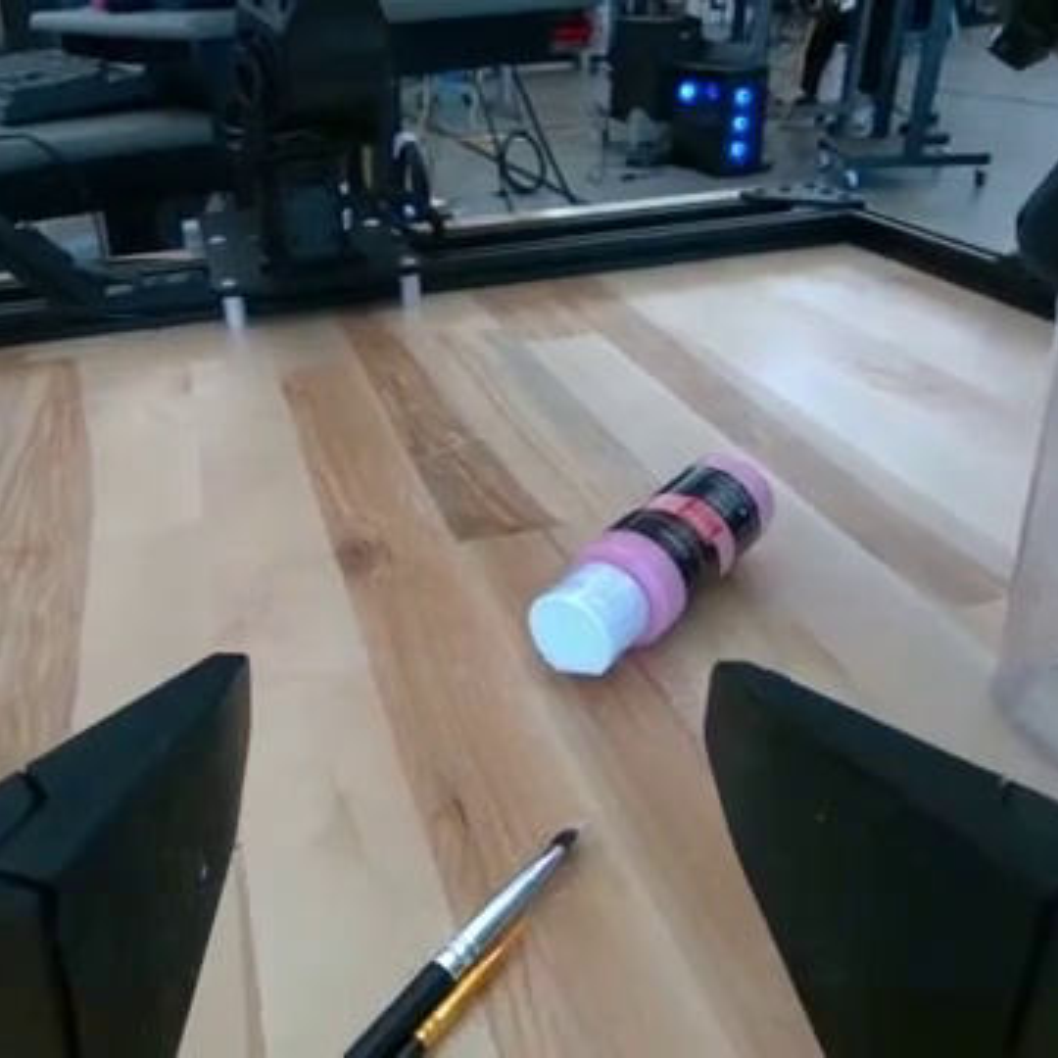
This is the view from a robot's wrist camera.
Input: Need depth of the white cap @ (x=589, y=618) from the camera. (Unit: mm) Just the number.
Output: 262
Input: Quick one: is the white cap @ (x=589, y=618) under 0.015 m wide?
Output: No.
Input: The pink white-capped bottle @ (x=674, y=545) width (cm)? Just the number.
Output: 2.9
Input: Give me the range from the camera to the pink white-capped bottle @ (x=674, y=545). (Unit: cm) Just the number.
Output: 27.9
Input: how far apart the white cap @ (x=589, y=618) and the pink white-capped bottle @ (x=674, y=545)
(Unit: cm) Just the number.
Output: 3.8
